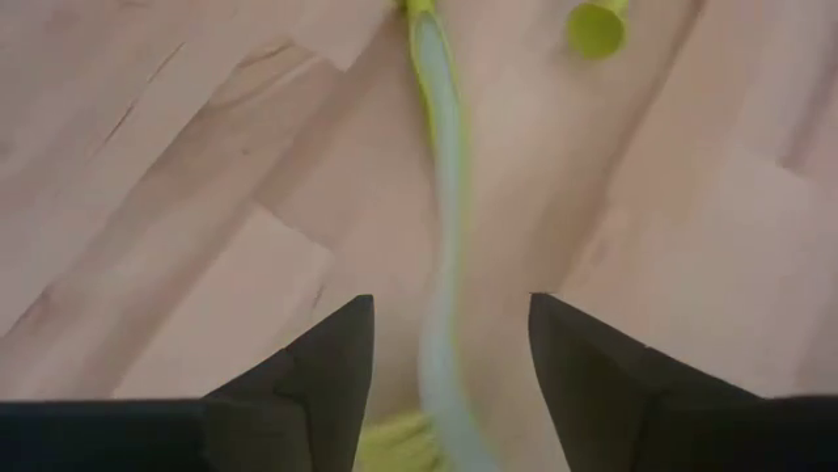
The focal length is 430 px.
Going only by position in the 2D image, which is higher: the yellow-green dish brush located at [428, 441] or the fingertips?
the fingertips
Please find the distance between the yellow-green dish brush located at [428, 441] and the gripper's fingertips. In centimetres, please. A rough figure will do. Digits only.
6
